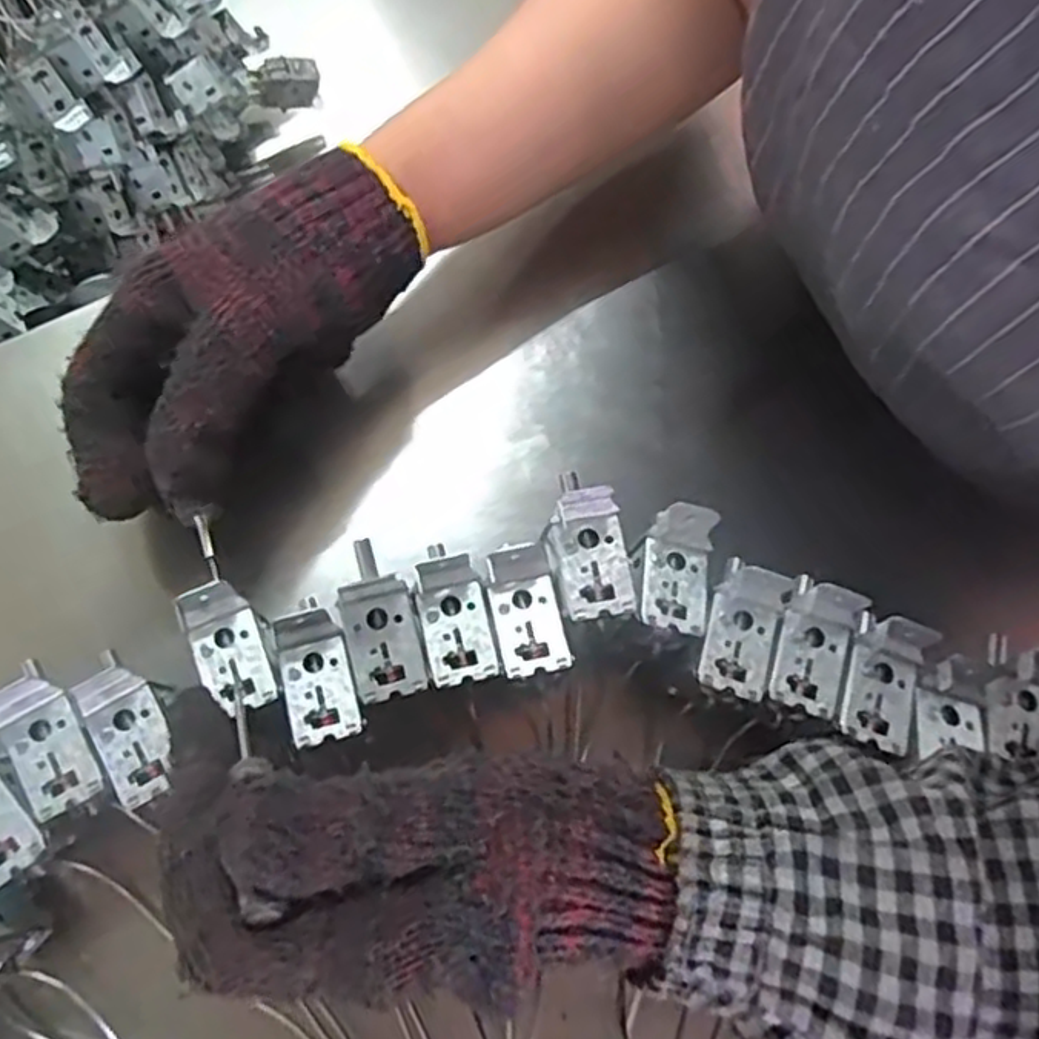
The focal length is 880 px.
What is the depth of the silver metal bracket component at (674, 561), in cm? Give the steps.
Endpoints: (684, 502), (668, 630)
Actual size ≈ 4.4 cm
Size in pixels = √((684 - 668)² + (630 - 502)²) = 129 px
Distance from the camera = focal length × actual size / size in pixels = 880 × 4.4 / 129 = 30.0 cm
